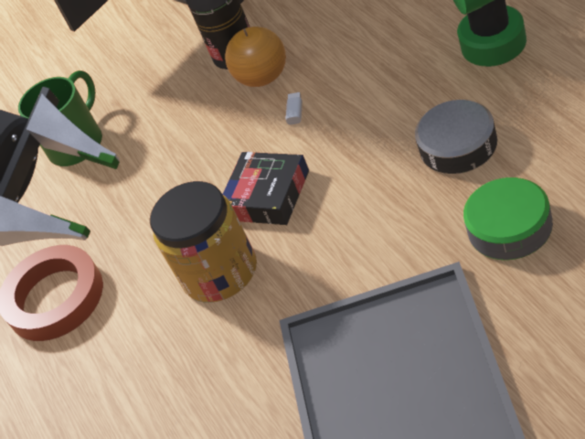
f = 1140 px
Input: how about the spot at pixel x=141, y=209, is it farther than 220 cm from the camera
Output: No.
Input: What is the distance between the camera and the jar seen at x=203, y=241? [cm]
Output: 113 cm.
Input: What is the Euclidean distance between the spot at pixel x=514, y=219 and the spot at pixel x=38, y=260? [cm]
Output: 53 cm.
